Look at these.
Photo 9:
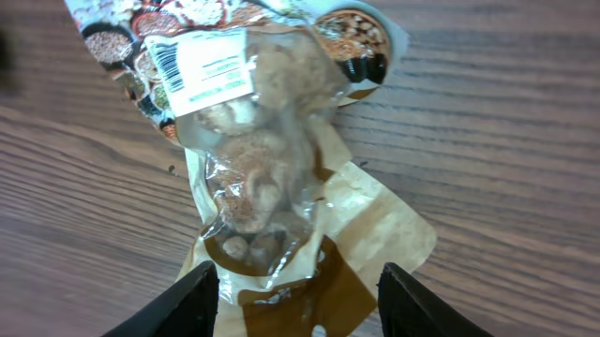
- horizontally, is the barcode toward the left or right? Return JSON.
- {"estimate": "left"}
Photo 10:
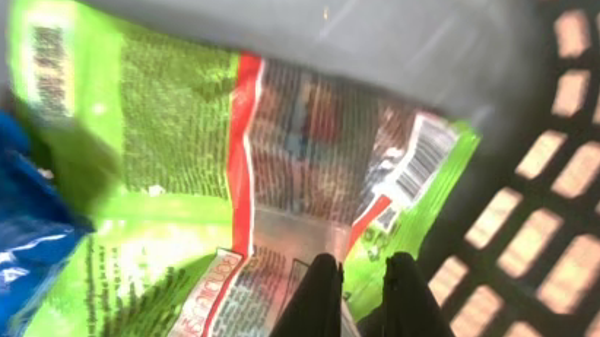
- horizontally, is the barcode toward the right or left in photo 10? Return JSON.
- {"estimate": "right"}
